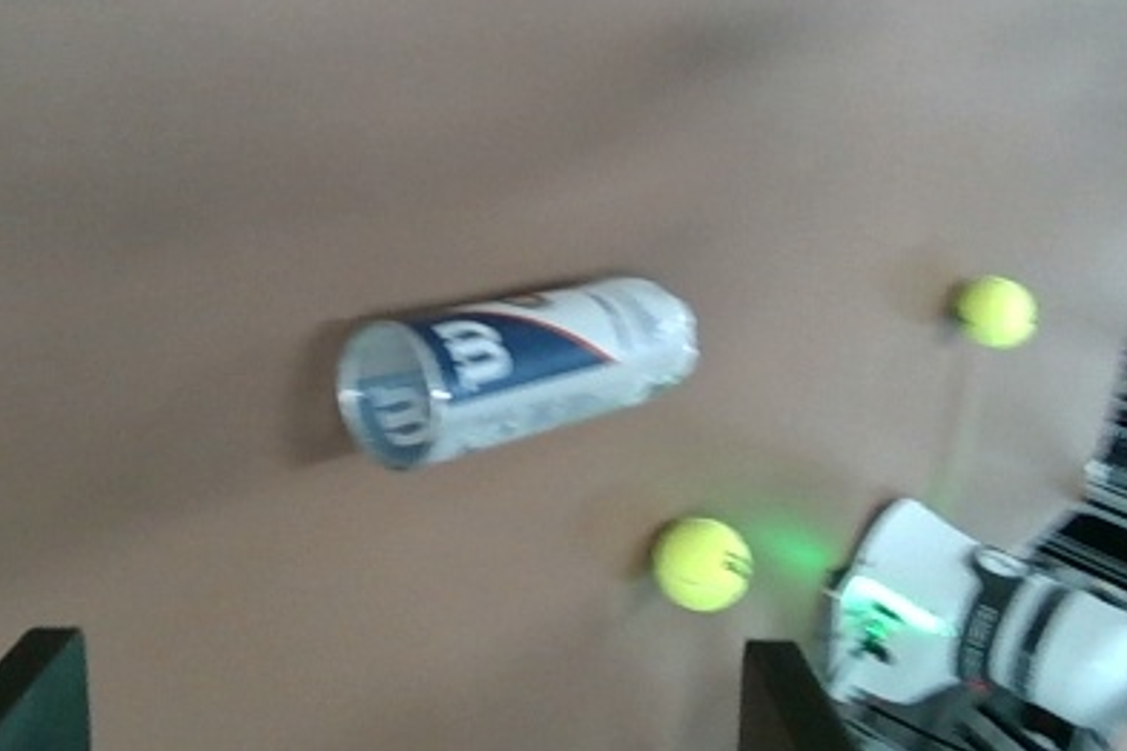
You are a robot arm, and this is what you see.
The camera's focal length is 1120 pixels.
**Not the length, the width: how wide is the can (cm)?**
7.2

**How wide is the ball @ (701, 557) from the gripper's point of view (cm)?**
7.0

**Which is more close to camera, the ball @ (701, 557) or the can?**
can

